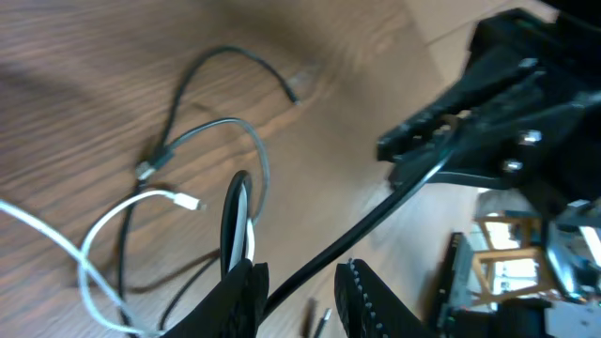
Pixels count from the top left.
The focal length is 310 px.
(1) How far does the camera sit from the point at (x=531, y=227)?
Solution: Approximately 171.3 cm.
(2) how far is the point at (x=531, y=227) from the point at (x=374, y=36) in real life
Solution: Approximately 171.1 cm.
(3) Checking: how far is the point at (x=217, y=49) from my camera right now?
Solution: The camera is 34.1 cm from the point at (x=217, y=49).
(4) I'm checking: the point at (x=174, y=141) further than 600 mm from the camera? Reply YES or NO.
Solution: NO
